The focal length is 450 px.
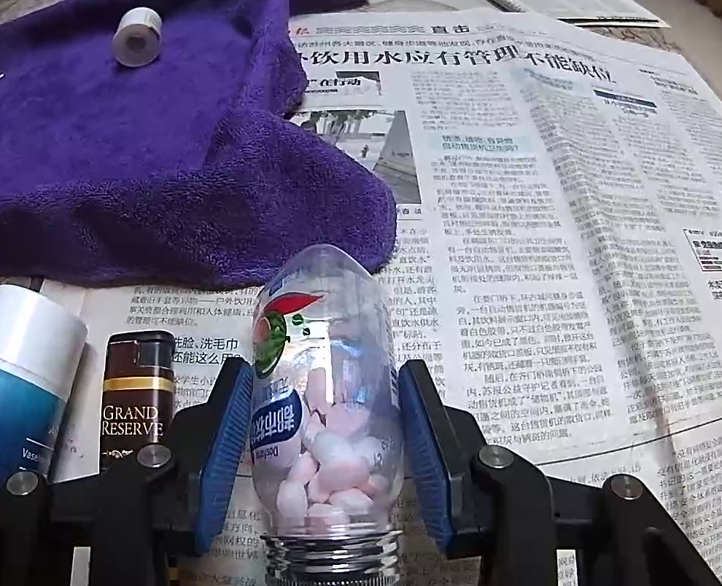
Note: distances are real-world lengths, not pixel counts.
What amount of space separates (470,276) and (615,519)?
10.1cm

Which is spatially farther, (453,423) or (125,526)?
(453,423)

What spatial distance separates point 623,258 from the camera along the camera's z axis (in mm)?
155

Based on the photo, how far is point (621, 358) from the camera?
0.135 metres

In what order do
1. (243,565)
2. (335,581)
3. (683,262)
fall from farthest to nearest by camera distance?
(683,262) → (243,565) → (335,581)

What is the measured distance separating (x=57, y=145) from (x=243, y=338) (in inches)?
5.96

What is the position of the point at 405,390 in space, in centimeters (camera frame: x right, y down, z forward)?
(1.1, 2.3, 10.4)

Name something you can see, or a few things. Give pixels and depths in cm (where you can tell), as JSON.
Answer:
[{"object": "clear candy bottle", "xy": [327, 401]}, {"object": "brown lighter", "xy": [133, 401], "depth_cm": 11.5}]

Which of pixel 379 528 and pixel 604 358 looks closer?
pixel 379 528

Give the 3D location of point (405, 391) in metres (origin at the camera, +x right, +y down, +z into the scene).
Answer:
(0.011, 0.023, 0.103)

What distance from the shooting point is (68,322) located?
114 mm

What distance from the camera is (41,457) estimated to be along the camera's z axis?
0.322ft

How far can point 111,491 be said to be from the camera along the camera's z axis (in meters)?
0.062

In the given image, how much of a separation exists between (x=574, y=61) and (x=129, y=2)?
0.971 ft

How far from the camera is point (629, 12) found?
29.0 centimetres

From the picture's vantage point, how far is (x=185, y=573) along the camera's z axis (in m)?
0.100

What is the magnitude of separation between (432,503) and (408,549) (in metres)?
0.042

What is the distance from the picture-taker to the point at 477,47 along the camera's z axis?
22.9cm
